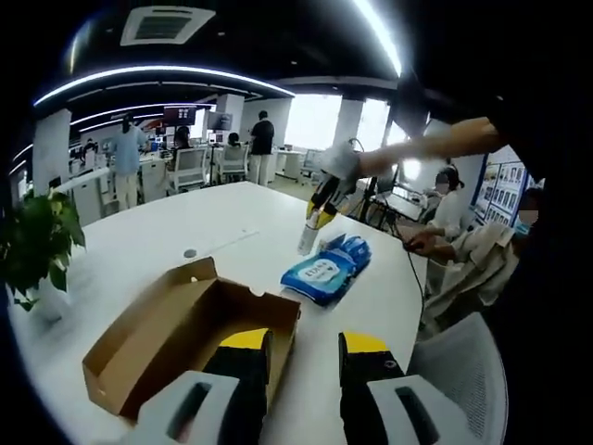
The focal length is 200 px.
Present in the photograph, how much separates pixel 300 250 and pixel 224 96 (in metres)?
5.927

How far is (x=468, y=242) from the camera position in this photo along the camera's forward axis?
72.9 centimetres

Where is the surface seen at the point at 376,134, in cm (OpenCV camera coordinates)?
(159.1, -236.4, 369.0)

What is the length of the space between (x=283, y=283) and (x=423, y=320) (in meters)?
1.055

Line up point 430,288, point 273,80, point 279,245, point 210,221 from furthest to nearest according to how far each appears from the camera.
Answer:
point 273,80 → point 430,288 → point 210,221 → point 279,245

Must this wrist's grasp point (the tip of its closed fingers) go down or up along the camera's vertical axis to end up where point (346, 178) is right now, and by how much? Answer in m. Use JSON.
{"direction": "up", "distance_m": 0.177}

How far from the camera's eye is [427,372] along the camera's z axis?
0.266 meters

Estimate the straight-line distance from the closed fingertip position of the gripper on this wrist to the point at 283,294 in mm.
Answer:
315

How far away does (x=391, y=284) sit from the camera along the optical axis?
1.705 feet

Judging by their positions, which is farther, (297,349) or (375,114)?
(375,114)

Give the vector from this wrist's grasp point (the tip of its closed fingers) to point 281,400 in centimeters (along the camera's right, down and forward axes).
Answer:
(-3.4, 18.9, 9.7)

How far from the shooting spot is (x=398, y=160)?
14.27 inches

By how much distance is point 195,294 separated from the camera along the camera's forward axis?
0.279 m

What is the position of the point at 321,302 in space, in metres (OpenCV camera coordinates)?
(0.036, 0.133, 0.408)

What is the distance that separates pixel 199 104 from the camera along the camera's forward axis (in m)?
4.485

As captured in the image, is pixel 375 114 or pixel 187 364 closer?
pixel 187 364

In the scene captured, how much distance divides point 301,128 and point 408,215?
4533 mm

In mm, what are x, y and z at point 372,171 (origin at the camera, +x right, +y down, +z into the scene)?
(148, -153, 391)

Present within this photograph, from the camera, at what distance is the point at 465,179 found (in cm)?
273.4

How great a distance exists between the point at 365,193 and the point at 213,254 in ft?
2.911

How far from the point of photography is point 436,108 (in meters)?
2.626

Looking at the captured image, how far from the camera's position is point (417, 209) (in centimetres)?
97.5

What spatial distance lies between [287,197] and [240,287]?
814mm

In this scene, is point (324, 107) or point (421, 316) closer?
point (421, 316)

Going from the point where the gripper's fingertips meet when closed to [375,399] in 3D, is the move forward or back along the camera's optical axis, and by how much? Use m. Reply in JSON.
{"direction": "back", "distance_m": 0.078}

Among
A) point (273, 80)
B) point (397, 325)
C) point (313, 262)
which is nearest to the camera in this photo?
point (397, 325)

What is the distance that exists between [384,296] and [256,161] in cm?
326.3
